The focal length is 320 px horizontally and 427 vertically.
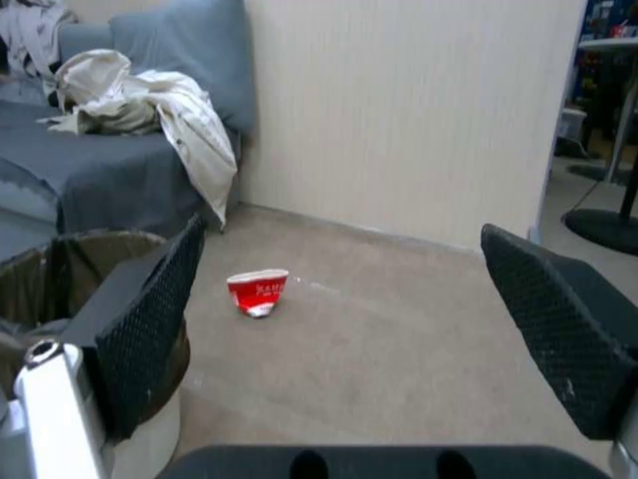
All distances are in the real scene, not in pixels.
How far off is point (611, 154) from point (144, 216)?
2.94m

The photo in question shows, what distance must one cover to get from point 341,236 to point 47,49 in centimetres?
144.1

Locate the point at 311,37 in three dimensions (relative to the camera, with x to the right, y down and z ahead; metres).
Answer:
(-0.032, -0.568, 1.215)

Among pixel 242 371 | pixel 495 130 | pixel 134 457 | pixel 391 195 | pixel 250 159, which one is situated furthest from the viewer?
pixel 250 159

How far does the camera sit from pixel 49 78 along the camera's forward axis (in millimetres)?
1462

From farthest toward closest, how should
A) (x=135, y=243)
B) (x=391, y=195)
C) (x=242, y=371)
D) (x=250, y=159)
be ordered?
(x=250, y=159), (x=391, y=195), (x=242, y=371), (x=135, y=243)

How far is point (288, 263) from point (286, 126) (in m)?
0.48

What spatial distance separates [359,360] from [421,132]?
0.72 meters

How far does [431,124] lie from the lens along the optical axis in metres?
1.16

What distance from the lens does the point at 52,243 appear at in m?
0.51

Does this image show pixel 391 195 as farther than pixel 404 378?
Yes

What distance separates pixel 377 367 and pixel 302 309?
0.24 metres

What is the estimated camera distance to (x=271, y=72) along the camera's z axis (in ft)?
4.24

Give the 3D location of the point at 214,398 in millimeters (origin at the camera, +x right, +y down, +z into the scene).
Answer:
(-203, 230, 628)

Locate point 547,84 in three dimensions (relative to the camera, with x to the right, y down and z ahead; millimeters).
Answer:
(730, -372, 1030)

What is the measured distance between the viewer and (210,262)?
1054 millimetres

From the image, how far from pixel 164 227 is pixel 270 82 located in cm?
60.8

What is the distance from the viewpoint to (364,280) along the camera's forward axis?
101.2cm

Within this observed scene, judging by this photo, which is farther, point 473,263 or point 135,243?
point 473,263

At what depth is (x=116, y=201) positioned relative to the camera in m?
0.84

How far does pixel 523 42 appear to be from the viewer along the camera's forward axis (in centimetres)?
102.3

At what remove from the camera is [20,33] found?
4.800 feet

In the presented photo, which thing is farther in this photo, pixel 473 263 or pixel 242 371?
pixel 473 263
